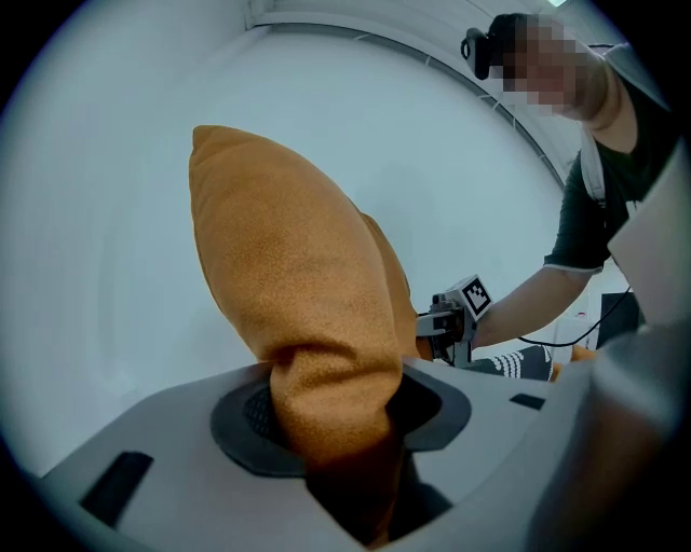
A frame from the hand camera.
> In the actual world, the point at (419,216) is how far from the point at (398,133)? Reply in plain English.
Close to 349 mm.
> what depth is the point at (398,133) at
Reply in plain English.
Its depth is about 481 mm.
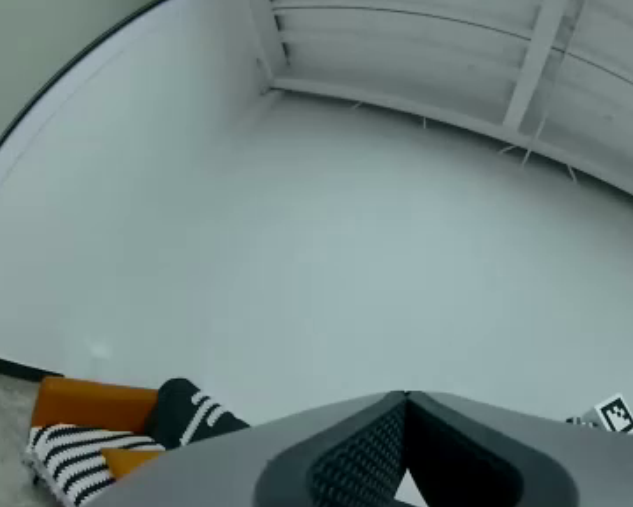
> In the actual world, the point at (384,76) is how far from the point at (289,312)? Reply in plain English.
Close to 1535 mm.
> what depth is the point at (528,245) at
Reply in plain English.
Its depth is about 990 mm.
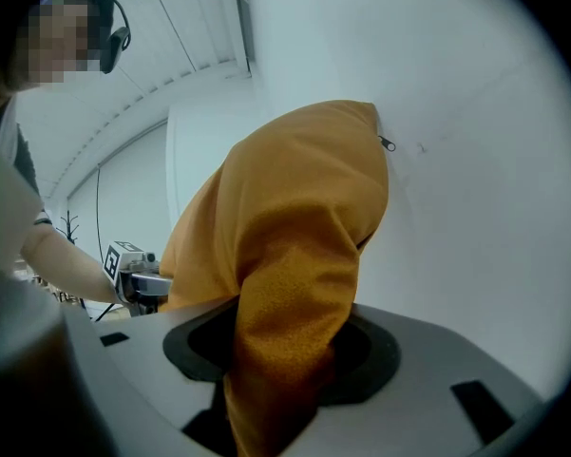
> In the actual world, the point at (180,152) is how far from the point at (212,111)? Reply in plain English.
Close to 473 mm.
> what depth is the point at (192,170) at
Reply in plain English.
Its depth is about 1005 mm.
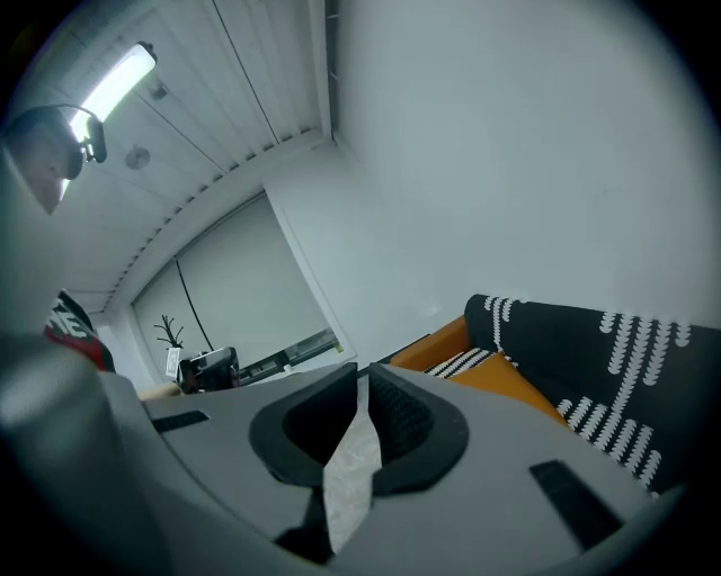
> In the actual world, the point at (365,155) is how far from the point at (313,253)? Reply in plain English.
Close to 1003 mm.
> what depth is the point at (319,227) at
Reply in plain English.
Its depth is about 1588 mm.
